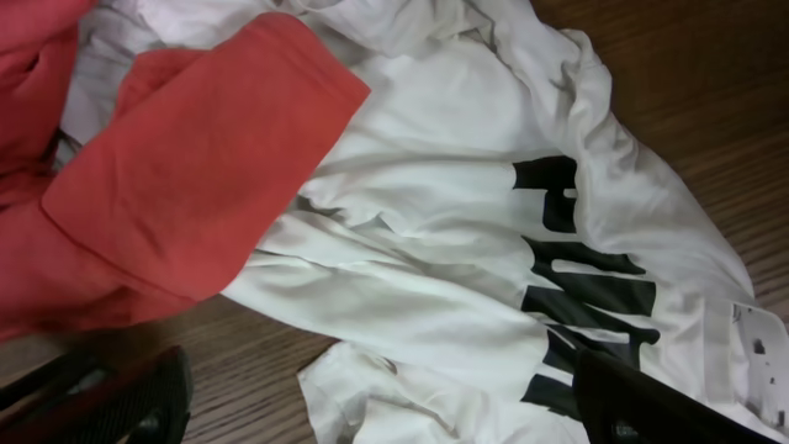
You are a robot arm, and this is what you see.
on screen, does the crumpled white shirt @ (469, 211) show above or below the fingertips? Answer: Above
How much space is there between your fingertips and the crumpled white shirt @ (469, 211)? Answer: About 14.1 centimeters
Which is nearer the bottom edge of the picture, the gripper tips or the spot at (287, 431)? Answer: The spot at (287, 431)
